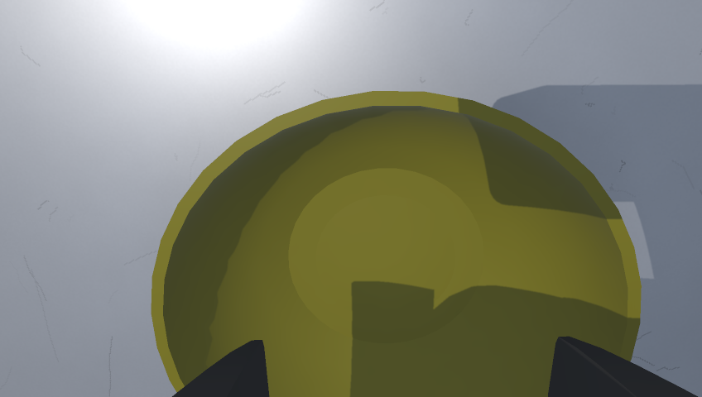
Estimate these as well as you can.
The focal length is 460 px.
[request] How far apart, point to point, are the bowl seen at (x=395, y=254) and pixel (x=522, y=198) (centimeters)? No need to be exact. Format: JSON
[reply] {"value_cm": 4}
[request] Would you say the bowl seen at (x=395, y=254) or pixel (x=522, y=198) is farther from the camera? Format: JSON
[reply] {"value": "bowl seen at (x=395, y=254)"}
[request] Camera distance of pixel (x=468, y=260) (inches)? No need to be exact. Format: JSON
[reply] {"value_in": 6}
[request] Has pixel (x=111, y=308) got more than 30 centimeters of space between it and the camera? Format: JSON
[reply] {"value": false}
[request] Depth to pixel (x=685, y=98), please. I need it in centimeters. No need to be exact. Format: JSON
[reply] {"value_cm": 13}
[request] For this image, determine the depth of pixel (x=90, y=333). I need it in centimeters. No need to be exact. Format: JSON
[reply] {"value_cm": 17}
